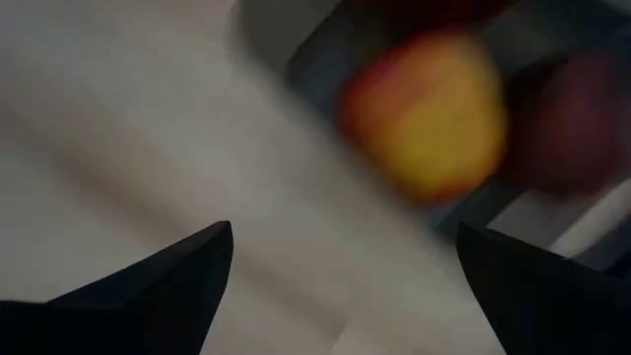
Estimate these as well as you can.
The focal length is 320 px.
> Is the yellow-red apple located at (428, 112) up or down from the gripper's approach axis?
up
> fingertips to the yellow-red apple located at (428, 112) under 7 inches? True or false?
true
